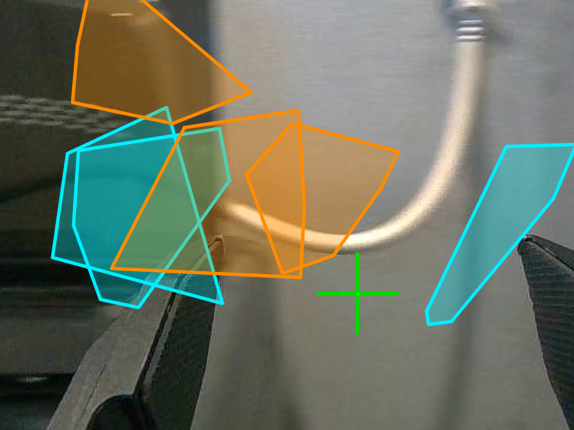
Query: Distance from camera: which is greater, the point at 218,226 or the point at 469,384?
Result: point at 469,384
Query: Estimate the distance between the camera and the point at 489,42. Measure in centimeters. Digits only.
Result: 51.4
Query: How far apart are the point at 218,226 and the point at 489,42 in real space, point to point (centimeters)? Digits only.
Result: 36.4
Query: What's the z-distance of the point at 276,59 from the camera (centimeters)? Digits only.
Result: 54.0
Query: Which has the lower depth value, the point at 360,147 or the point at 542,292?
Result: point at 542,292
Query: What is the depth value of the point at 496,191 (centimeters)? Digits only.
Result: 55.0
